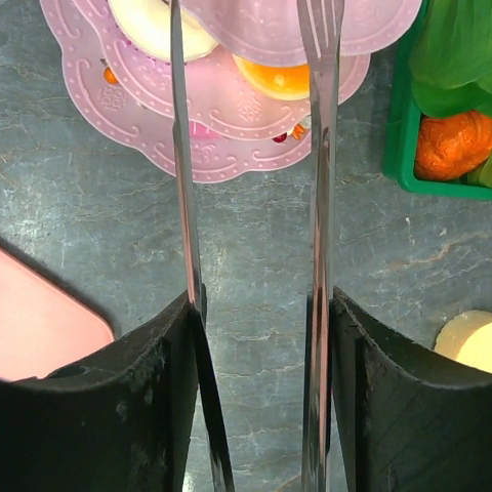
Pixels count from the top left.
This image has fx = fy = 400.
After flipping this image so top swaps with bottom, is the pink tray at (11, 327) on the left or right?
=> Left.
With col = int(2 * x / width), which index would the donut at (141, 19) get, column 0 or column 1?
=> Column 0.
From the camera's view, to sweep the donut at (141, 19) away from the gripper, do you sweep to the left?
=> Yes.
